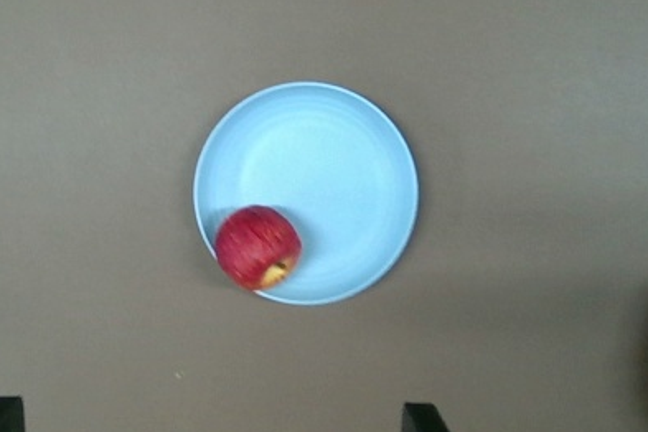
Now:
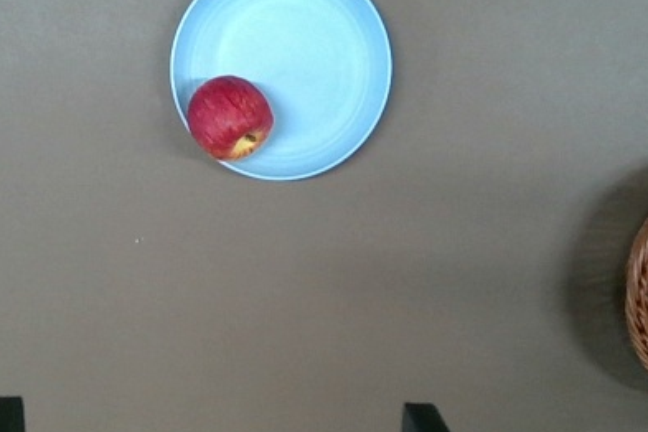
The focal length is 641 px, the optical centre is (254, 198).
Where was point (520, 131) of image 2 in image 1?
[562, 227]
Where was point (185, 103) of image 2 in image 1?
[212, 235]
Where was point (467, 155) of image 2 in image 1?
[509, 258]
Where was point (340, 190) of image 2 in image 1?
[380, 306]
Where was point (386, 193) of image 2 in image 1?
[429, 305]
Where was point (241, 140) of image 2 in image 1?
[271, 269]
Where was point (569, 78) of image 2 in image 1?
[606, 167]
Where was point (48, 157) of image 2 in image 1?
[82, 299]
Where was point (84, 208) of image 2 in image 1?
[122, 348]
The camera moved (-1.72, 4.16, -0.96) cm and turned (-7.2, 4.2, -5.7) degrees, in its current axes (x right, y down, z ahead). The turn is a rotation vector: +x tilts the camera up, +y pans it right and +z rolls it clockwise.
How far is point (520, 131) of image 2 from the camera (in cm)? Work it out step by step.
Same point in image 1: (562, 227)
Lens distortion: small
Without the rotation = (562, 227) rotated by (7.2, -4.2, 5.7) degrees = (506, 174)
Parallax in y = 174 - 131 = 43 px
Pixels from centre = 174 - 198 = -24 px
Depth = (focal length × move down - pixels from centre × move ahead) / parallax = (641 × 4.16 - (-24) × (-0.96)) / 43 = (2666.56 - 23.04) / 43 = 2643.52 / 43 = 61.5 cm
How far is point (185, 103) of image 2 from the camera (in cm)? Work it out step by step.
Same point in image 1: (212, 235)
Lens distortion: small
Without the rotation = (212, 235) rotated by (7.2, -4.2, 5.7) degrees = (165, 148)
Parallax in y = 148 - 103 = 45 px
Pixels from centre = 148 - 198 = -50 px
Depth = (focal length × move down - pixels from centre × move ahead) / parallax = (641 × 4.16 - (-50) × (-0.96)) / 45 = (2666.56 - 48) / 45 = 2618.56 / 45 = 58.2 cm
